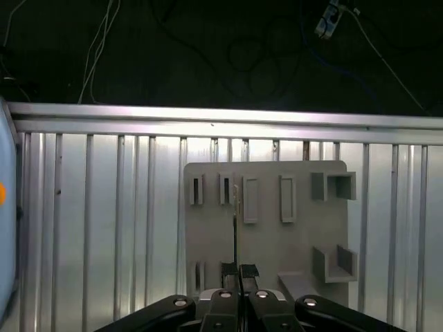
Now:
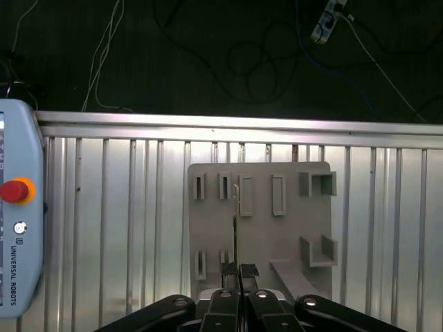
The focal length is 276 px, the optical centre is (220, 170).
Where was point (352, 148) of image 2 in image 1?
[371, 145]
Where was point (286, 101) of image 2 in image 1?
[289, 98]
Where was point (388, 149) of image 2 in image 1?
[412, 146]
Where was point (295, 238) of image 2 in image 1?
[307, 249]
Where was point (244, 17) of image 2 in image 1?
[245, 11]
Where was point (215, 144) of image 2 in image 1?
[215, 141]
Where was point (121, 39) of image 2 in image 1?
[117, 33]
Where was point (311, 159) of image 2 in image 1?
[324, 158]
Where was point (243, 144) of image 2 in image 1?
[247, 140]
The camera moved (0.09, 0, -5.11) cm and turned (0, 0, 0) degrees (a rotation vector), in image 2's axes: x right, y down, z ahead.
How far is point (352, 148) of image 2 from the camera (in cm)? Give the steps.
In image 1: (371, 145)
Lens distortion: small
Corrected for the turn = (371, 145) rotated by (0, 0, 0) degrees = (371, 145)
Parallax in x = 371 − 352 = 19 px
Pixels from centre = 371 − 220 = 151 px
Depth = (focal length × move right − pixels from centre × move ahead) / parallax = (276 × 0.09 − 151 × (-5.11)) / 19 = (24.84 − (-771.61)) / 19 = 796.45 / 19 = 41.9 cm
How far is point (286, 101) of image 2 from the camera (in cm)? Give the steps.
In image 1: (289, 98)
Lens distortion: small
Corrected for the turn = (289, 98) rotated by (0, 0, 0) degrees = (289, 98)
Parallax in x = 289 − 286 = 3 px, too small to triangulate
Depth ≈ 125.1 cm
